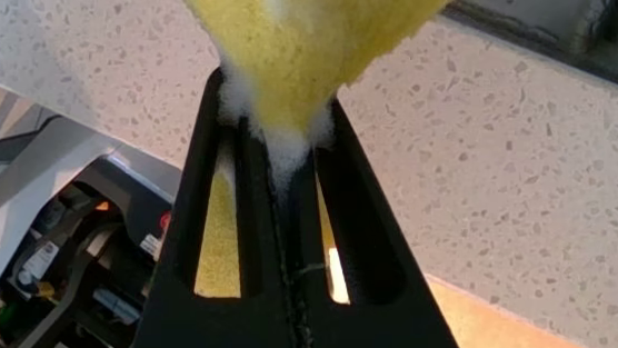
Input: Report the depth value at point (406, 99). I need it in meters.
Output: 0.30 m.
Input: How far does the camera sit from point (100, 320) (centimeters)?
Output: 101 cm.
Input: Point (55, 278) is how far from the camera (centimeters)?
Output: 107 cm.
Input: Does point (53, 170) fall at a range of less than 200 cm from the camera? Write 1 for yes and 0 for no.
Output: 1
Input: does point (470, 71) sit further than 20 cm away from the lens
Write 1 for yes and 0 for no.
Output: 1
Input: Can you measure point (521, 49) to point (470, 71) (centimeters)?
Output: 2 cm.
